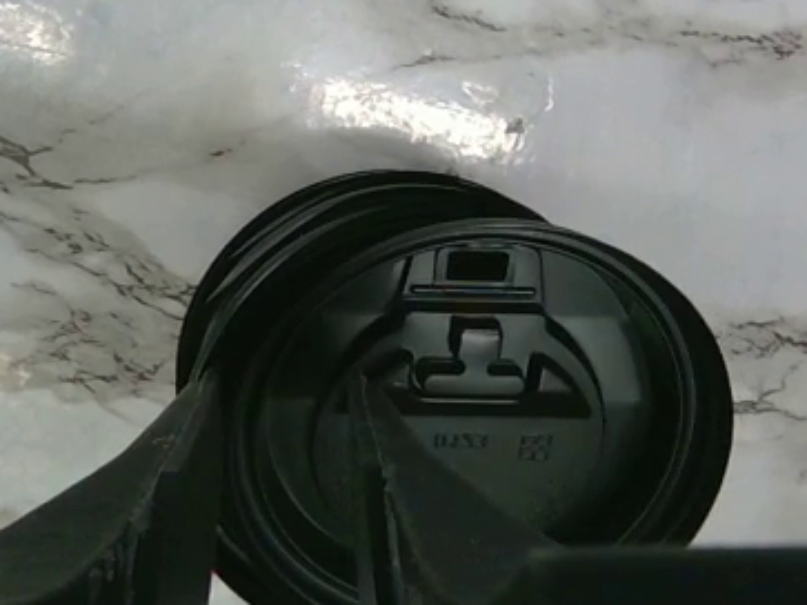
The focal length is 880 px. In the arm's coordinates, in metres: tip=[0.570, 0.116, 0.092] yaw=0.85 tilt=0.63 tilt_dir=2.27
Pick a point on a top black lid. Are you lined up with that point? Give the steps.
Top black lid: pixel (536, 417)
Going straight down, the gripper lands at: (273, 346)
Offset right in the picture ≈ 0.054 m
Offset up in the picture ≈ -0.016 m
Picture right, in the arm's axes = (cos(yaw), sin(yaw)) = (cos(0.85), sin(0.85)) = (0.660, 0.751)
Picture up, in the arm's axes = (-sin(yaw), cos(yaw)) = (-0.751, 0.660)
Move = offset right * picture right + offset up * picture up = 0.054 * (0.660, 0.751) + (-0.016) * (-0.751, 0.660) = (0.048, 0.030) m
New position = tip + move = (0.570, 0.116) + (0.048, 0.030) = (0.618, 0.146) m
Distance to move = sqrt(0.048^2 + 0.030^2) = 0.057 m
Lined up (within 0.02 m)? 0.057 >= 0.02, so no
